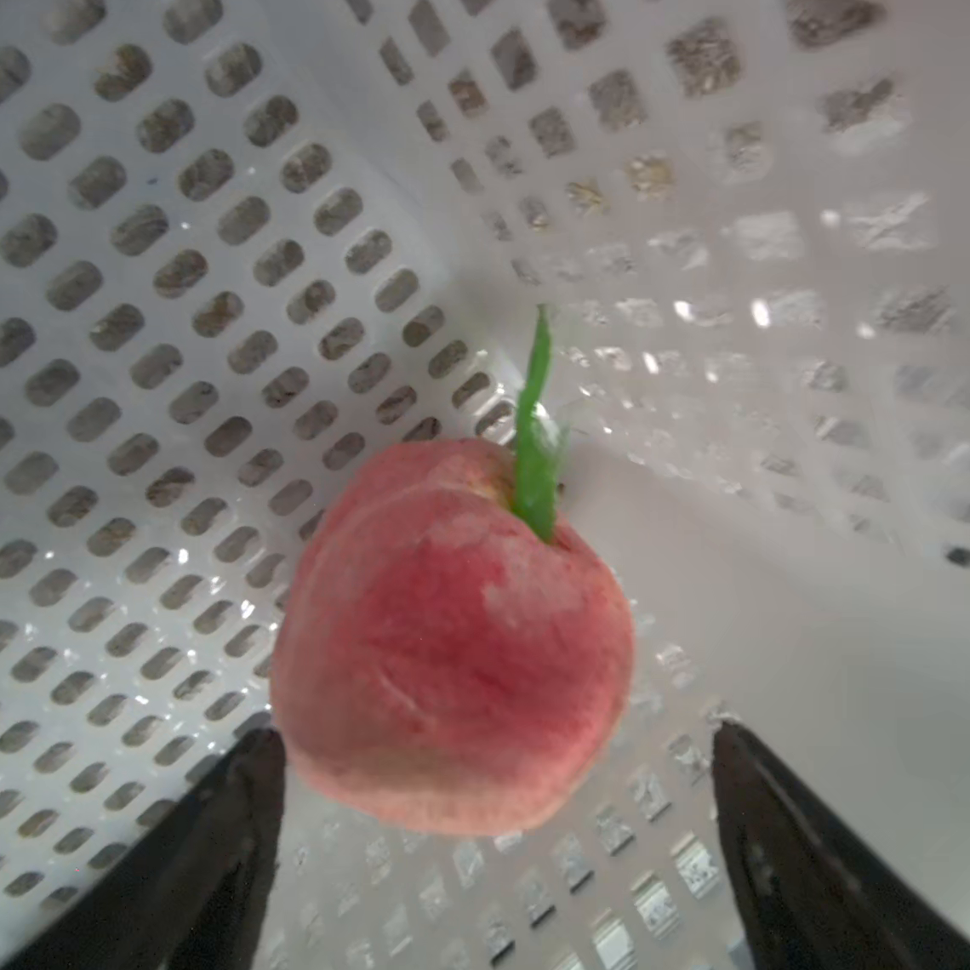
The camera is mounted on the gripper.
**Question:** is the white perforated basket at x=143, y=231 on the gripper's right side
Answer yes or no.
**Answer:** no

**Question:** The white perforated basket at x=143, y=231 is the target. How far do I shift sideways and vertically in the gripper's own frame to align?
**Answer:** 6.9 cm to the left; 7.2 cm up

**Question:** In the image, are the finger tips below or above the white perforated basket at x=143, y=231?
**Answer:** below

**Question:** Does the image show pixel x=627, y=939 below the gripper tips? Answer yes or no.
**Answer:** yes

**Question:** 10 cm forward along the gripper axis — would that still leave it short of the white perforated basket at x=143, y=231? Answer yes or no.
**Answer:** no

